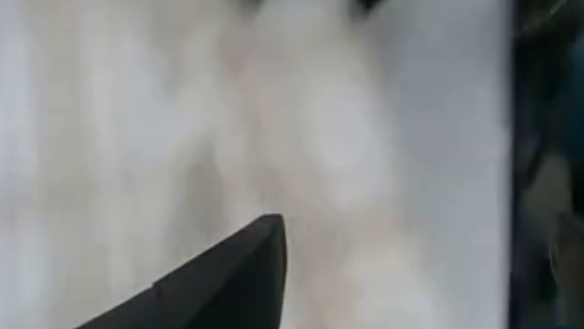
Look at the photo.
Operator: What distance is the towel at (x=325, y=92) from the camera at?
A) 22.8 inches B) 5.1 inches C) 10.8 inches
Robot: C
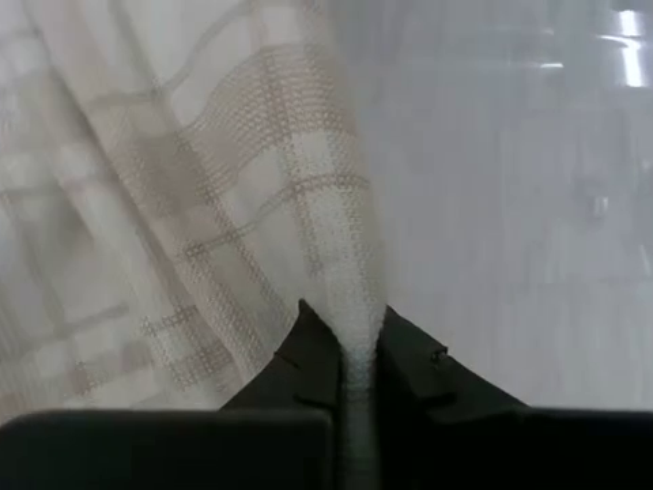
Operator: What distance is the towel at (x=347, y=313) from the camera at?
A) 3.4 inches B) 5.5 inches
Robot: A
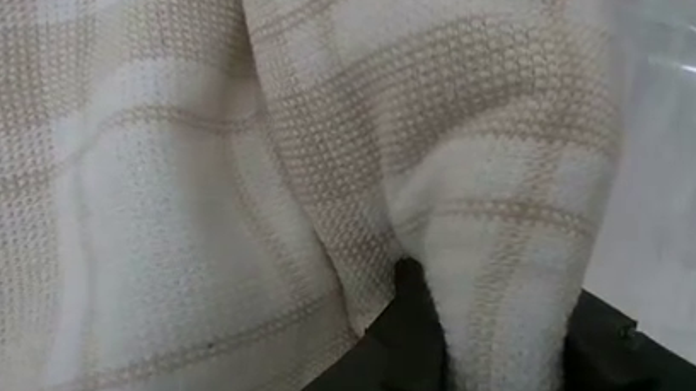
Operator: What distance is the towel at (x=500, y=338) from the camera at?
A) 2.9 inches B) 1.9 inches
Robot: A
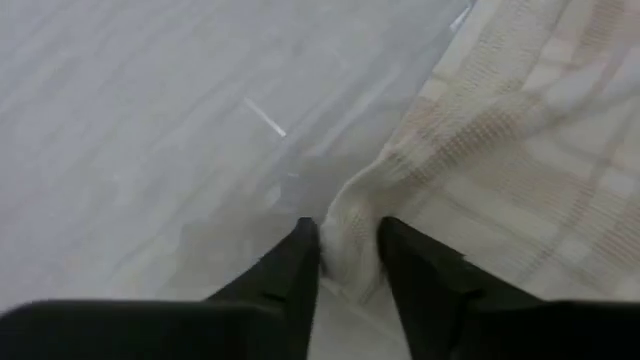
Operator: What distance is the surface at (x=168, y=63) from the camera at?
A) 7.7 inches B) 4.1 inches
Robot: B
